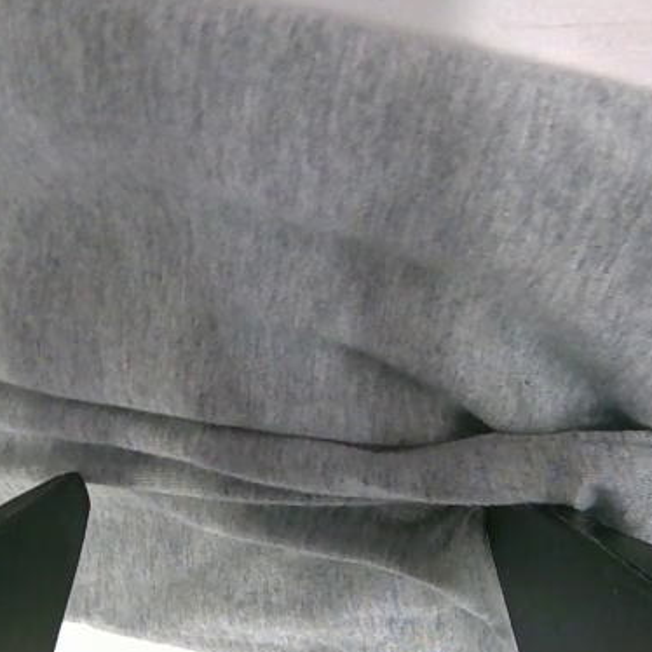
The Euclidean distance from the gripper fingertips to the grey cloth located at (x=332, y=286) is 51 mm.
